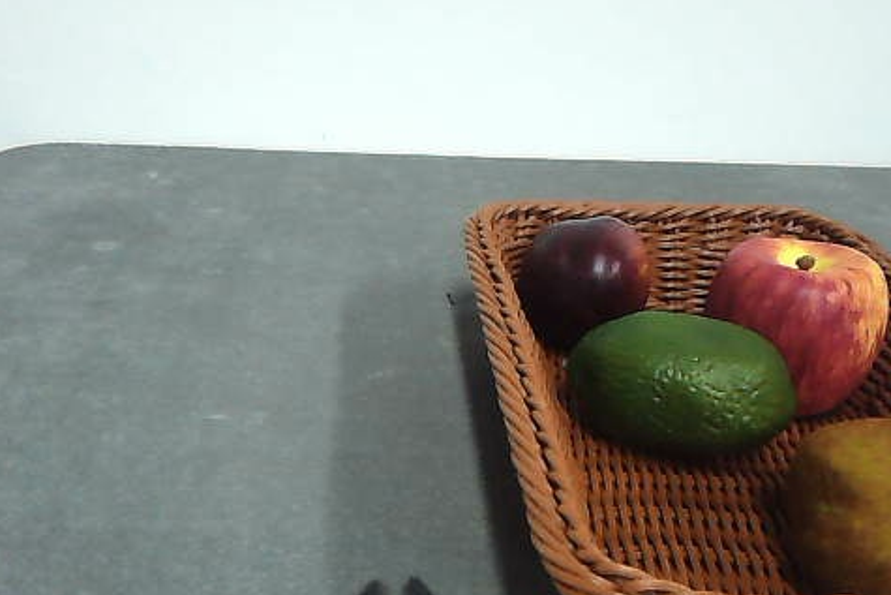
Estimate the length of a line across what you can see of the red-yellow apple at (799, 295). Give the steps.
Physical size ~ 7.2 cm
Edge pixels: (749, 239), (867, 372)
Size in the image = sqrt((867 - 749)**2 + (372 - 239)**2) = 178 px
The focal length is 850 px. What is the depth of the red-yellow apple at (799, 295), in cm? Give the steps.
Distance = focal length * physical size / size in the image = 850 * 7.2 / 178 = 34.4 cm
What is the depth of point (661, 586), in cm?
20.6
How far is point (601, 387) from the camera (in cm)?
32.9
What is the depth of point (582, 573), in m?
0.210
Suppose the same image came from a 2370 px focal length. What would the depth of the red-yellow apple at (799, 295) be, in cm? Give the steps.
Distance = focal length * physical size / size in the image = 2370 * 7.2 / 178 = 95.9 cm
